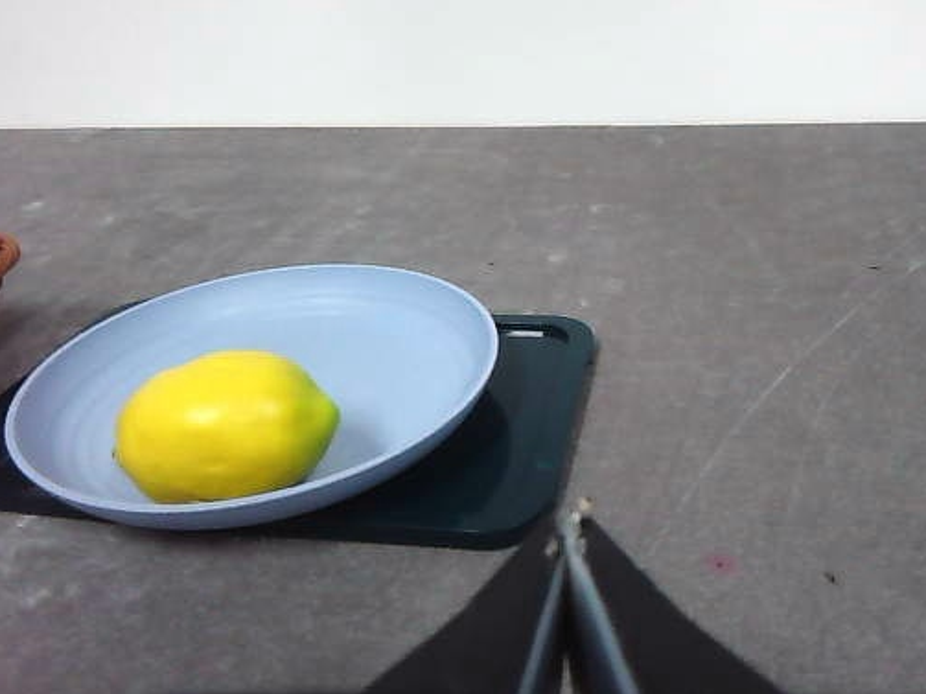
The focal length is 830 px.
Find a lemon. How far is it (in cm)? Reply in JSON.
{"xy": [227, 424], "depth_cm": 28.3}
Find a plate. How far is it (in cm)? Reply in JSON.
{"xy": [398, 343], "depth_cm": 40.6}
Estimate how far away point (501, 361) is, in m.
0.404
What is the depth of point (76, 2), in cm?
74.0
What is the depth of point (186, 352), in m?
0.402
